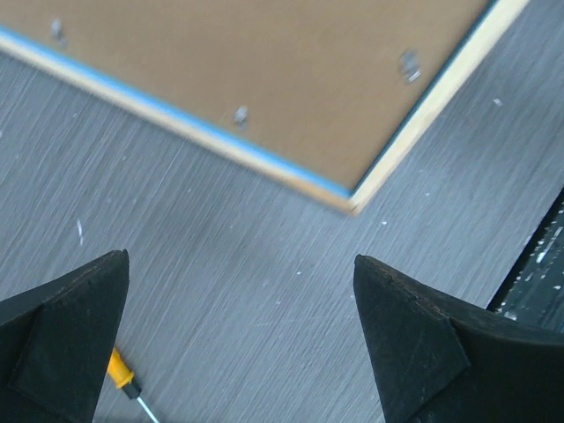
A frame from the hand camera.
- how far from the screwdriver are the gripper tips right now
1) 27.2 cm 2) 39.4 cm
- 1
